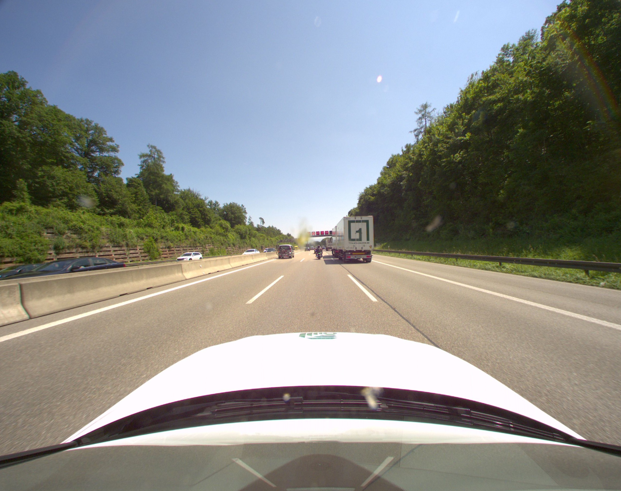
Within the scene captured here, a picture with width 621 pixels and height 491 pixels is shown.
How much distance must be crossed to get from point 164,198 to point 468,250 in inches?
3476

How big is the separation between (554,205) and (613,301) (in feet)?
50.4

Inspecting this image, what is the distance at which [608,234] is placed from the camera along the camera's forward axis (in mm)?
11754

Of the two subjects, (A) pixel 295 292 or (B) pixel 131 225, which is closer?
(A) pixel 295 292

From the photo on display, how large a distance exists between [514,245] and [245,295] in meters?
17.8

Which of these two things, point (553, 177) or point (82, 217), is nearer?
point (553, 177)

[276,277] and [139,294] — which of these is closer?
[139,294]

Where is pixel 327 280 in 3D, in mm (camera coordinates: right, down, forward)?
(549, 1583, 10162)

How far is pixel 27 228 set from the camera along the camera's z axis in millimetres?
24078

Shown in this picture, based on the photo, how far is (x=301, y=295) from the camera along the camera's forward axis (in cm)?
728

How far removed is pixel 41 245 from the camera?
81.1ft

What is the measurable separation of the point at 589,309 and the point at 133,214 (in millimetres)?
76565

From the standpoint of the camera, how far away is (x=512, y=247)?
605 inches

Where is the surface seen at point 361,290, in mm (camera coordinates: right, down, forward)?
(1578, 1543, 7788)

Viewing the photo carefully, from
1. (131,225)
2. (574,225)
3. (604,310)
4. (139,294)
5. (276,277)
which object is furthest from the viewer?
(131,225)

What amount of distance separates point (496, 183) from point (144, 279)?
2947 cm

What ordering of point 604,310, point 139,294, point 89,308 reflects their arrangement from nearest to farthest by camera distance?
point 604,310 → point 89,308 → point 139,294

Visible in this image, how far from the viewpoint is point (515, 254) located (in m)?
14.1

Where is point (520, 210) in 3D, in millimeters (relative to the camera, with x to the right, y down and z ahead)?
(18004, -2915, 20287)

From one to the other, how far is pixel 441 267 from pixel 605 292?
8.32 metres

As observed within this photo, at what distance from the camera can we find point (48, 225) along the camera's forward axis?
26.3m

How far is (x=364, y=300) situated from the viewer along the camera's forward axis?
6.40 metres

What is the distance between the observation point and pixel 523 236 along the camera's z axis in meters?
16.4
